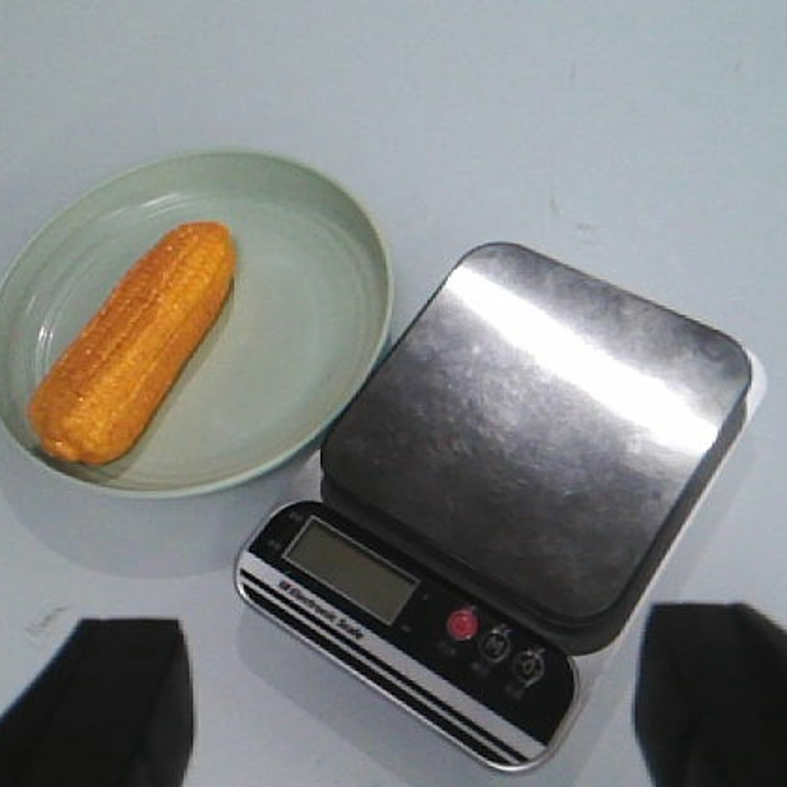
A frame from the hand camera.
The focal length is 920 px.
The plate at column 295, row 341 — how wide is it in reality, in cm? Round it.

19 cm

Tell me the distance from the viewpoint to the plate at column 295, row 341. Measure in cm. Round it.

44 cm

